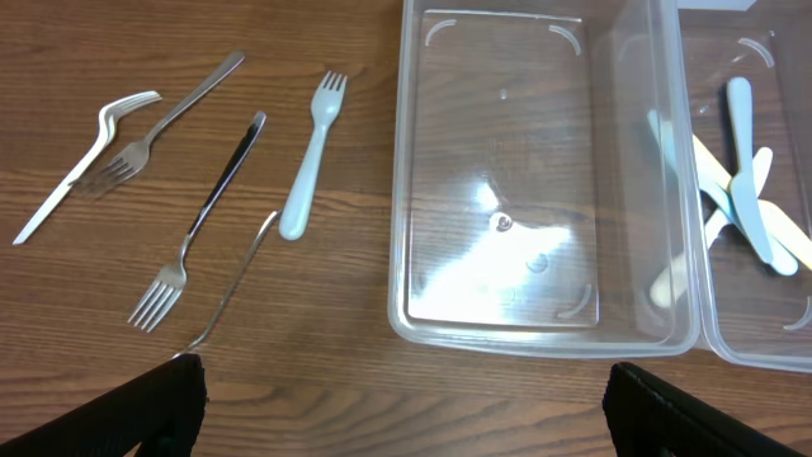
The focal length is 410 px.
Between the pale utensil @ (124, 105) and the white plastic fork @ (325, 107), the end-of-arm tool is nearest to the white plastic fork.
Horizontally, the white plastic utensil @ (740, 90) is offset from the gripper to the right.
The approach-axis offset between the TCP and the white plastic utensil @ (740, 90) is 318 mm.
